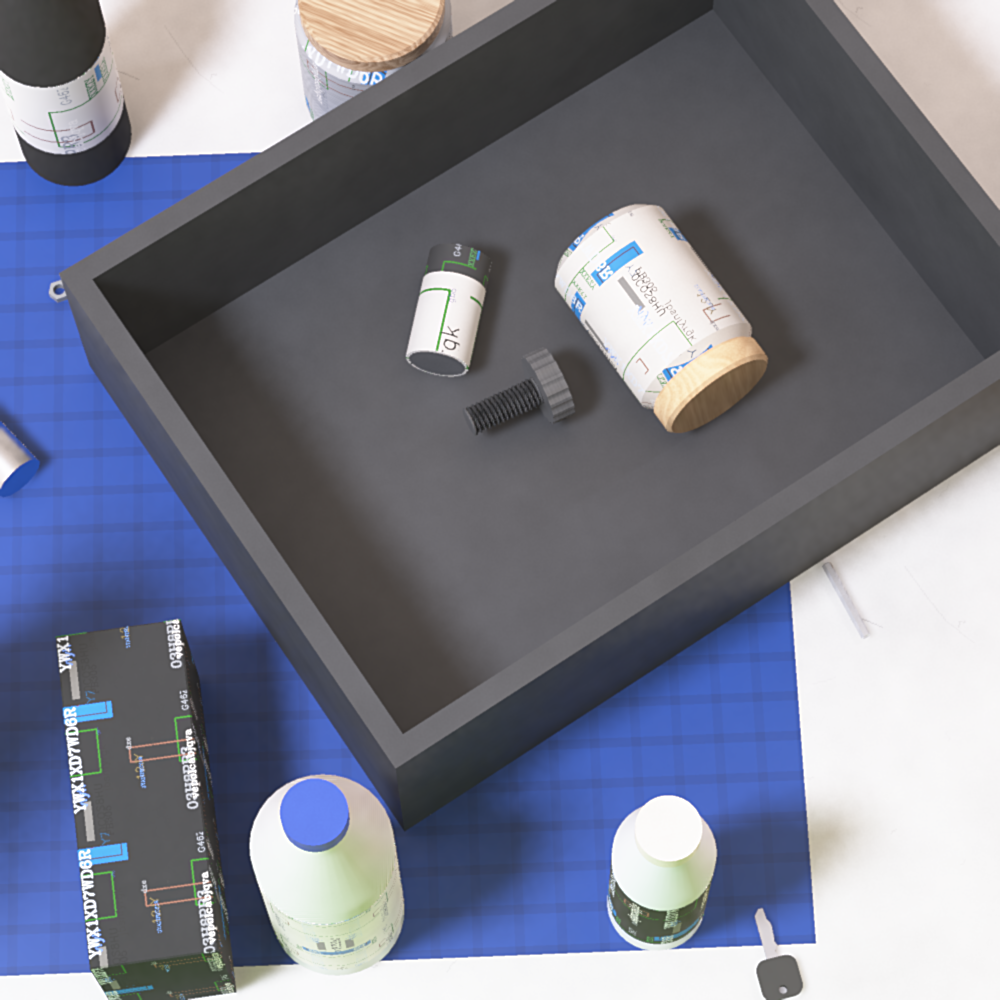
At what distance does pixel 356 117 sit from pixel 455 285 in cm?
11.1

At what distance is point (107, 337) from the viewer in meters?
1.58

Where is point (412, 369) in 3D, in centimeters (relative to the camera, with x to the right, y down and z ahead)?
(-4.5, -6.8, 170.3)

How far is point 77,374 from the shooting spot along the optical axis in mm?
1707

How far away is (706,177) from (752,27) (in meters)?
0.08

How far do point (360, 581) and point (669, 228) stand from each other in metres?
0.24

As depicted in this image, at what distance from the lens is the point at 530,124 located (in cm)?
175.1

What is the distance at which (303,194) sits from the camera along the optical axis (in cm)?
165.8

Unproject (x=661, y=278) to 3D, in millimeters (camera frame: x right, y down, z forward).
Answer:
(81, -111, 1646)

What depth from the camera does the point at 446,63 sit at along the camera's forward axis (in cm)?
163.3

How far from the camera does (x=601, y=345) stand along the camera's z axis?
1669mm

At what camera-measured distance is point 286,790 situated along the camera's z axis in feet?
4.86

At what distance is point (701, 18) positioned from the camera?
69.74 inches

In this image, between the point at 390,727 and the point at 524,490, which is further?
the point at 524,490

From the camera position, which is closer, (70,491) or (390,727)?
(390,727)

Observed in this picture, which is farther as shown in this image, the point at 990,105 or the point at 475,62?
the point at 990,105

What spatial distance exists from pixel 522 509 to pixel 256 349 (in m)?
0.17
